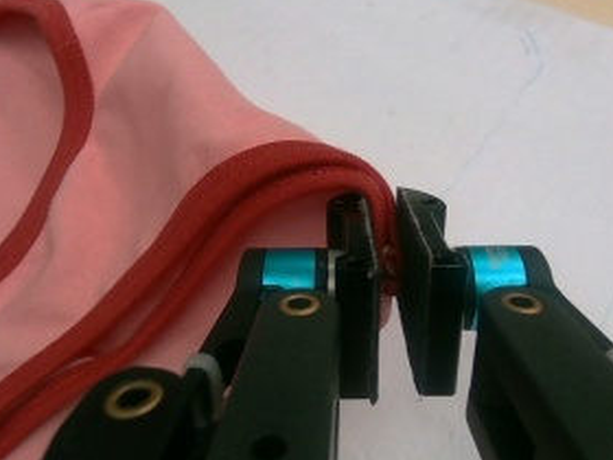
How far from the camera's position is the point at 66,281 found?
0.185 meters

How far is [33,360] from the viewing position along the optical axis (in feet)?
0.527

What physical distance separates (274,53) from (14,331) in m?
0.175

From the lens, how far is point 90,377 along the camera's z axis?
0.507ft

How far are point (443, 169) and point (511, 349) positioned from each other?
14.6 cm

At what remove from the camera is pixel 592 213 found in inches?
7.08

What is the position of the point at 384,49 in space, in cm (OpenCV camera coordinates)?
(4.1, -9.5, 24.7)

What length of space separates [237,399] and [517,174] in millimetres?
174

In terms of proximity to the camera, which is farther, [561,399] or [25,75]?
[25,75]

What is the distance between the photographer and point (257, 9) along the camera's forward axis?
27.8 centimetres

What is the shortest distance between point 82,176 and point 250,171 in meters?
0.112

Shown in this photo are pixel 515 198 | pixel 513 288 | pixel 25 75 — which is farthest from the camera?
pixel 25 75

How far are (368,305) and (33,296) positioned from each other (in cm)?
15.3

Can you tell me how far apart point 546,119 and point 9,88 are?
0.253m

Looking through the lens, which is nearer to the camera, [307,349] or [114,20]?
[307,349]

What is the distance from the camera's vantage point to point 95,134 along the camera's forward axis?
8.22 inches

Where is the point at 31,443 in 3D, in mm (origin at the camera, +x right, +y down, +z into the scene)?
(-82, 64, 145)

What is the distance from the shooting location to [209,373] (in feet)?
0.215

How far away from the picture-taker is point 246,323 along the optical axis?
3.05 inches

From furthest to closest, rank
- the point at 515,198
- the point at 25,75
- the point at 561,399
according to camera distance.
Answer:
1. the point at 25,75
2. the point at 515,198
3. the point at 561,399

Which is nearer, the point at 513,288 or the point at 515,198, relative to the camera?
the point at 513,288

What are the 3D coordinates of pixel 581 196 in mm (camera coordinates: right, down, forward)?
(111, -14, 185)

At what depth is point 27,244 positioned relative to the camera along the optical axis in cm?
20.4
